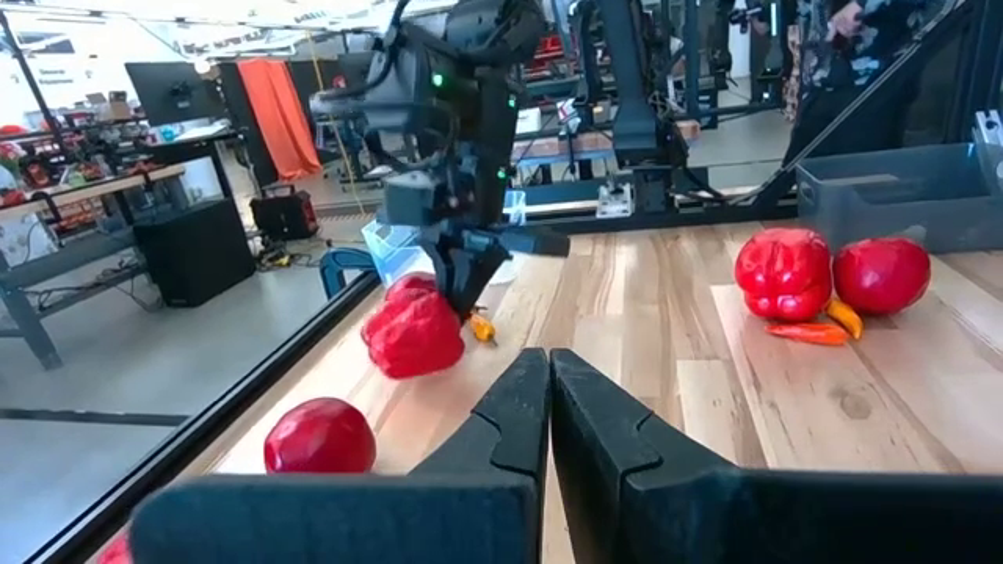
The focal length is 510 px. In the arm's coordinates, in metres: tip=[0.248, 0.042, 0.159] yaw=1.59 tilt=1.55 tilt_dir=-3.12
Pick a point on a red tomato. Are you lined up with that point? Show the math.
Red tomato: at (318, 441)
Spot straight below the gripper: below the picture
Gap right in the picture ≈ -0.144 m
Gap up in the picture ≈ 0.154 m
Picture right, in the arm's axes = (cos(yaw), sin(yaw)) = (cos(1.59), sin(1.59)) = (-0.019, 1.000)
Picture up, in the arm's axes = (-sin(yaw), cos(yaw)) = (-1.000, -0.019)
Move = gap right × picture right + gap up × picture up = -0.144 × (-0.019, 1.000) + 0.154 × (-1.000, -0.019) = (-0.151, -0.147) m
Goal = tip + move = (0.248, 0.042) + (-0.151, -0.147) = (0.097, -0.105) m
Distance to move = √((-0.151)² + (-0.147)²) = 0.211 m
Lined up (within 0.02 m)? 0.211 ≥ 0.02, so no
